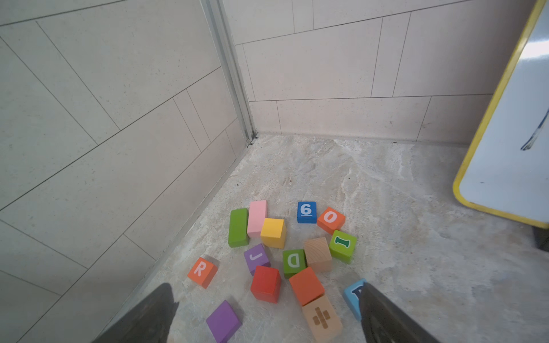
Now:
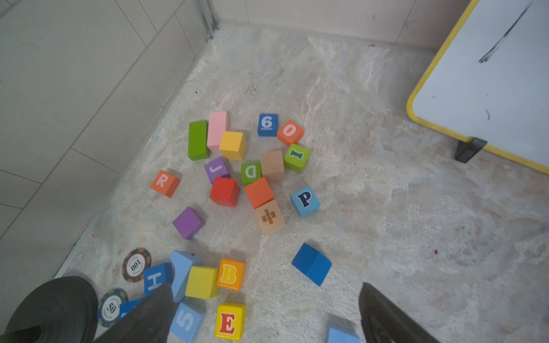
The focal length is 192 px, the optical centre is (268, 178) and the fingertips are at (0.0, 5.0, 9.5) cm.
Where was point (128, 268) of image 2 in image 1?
out of view
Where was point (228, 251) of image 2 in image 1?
out of view
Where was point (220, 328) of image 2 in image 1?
out of view
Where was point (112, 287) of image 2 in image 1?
out of view
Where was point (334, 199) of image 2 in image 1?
[397, 297]
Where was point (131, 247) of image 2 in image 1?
out of view
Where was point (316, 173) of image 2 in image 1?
[367, 264]
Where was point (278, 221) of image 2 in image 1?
[334, 325]
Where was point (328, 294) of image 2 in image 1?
out of view
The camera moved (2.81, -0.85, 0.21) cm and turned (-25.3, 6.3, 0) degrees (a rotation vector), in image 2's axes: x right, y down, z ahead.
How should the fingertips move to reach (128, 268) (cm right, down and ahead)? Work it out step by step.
Match in image 1: out of view, so can't triangulate
Depth by eye ~ 25.1 cm
Right of the camera ~ -18.2 cm
Down from the camera ~ 11.1 cm
Offset = (right, down, depth) - fingertips = (-18.2, 11.1, 25.1) - (0.0, 5.0, 9.5) = (-18.2, 6.1, 15.6) cm
Between the fingers? no
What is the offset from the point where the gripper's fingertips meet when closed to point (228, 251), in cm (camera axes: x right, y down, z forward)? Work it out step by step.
Match in image 1: out of view, so can't triangulate
Depth by eye ~ 24.9 cm
Right of the camera ~ -5.2 cm
Down from the camera ~ 8.9 cm
Offset = (right, down, depth) - fingertips = (-5.2, 8.9, 24.9) - (0.0, 5.0, 9.5) = (-5.2, 3.9, 15.4) cm
Between the fingers? no
